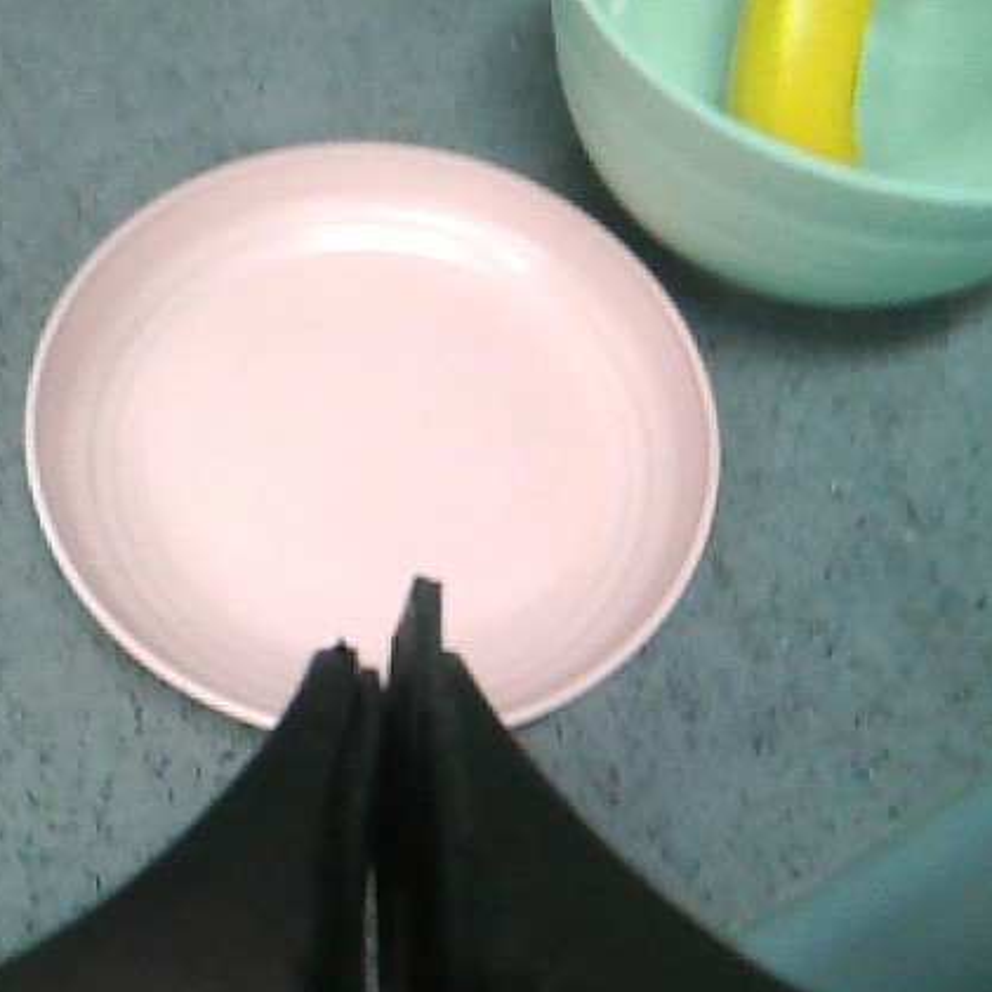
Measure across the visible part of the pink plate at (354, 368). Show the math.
Real size ≈ 19.6 cm
Edges: (27, 434), (715, 434)
Size in the image = 715 − 27 = 688 px
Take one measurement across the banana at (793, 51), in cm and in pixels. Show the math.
Real size ≈ 4.0 cm
Edges: (735, 44), (859, 60)
Size in the image = √((859 − 735)² + (60 − 44)²) = 125 px
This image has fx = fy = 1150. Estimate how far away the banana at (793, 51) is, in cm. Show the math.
Depth = focal length × real size / size in the image = 1150 × 4.0 / 125 = 36.8 cm
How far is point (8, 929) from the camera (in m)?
0.278
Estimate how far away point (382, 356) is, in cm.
37.0
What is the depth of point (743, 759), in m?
0.314
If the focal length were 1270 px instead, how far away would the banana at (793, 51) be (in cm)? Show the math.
Depth = focal length × real size / size in the image = 1270 × 4.0 / 125 = 40.6 cm
